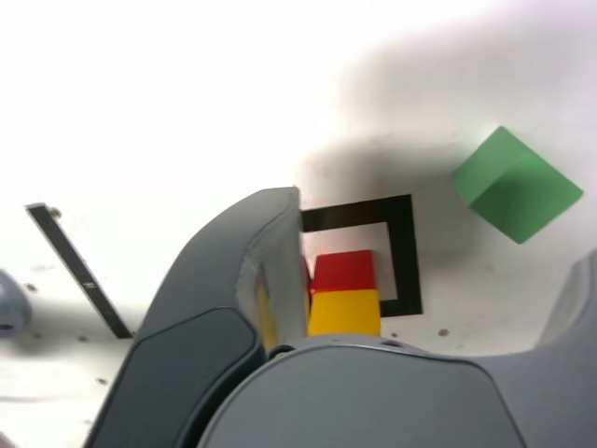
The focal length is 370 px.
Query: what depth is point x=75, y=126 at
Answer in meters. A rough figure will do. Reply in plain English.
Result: Point x=75, y=126 lies at roughly 0.24 m from the camera.
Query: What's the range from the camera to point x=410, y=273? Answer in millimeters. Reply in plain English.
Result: Looking through the camera, point x=410, y=273 is about 267 mm away.
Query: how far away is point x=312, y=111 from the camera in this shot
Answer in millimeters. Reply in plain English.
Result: Along the camera's viewing axis, point x=312, y=111 is 216 mm out.
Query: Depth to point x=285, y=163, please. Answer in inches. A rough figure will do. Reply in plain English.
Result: Point x=285, y=163 is at a depth of 9 in.
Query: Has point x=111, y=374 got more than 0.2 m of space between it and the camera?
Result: yep
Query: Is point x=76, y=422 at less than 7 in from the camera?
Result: nope
